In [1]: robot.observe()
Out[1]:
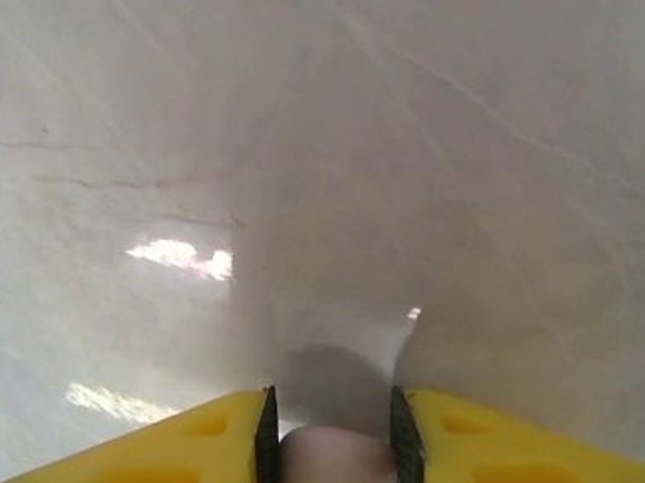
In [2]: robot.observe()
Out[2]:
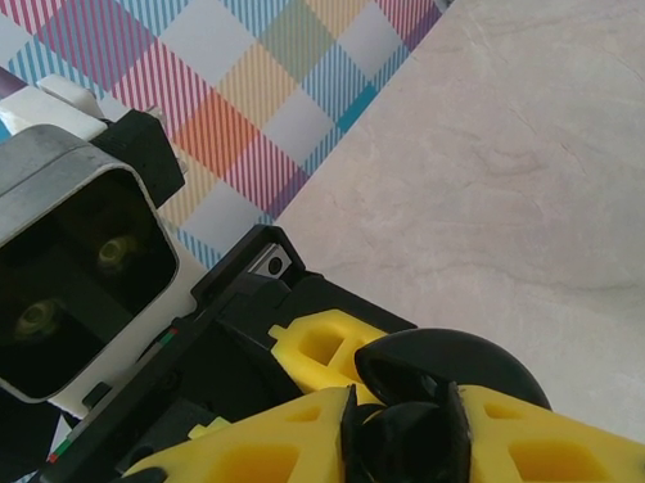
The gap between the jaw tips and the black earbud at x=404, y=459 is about 0.008 metres.
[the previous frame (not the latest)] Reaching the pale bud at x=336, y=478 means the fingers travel 0.000 metres right, 0.001 metres down and 0.008 metres back.
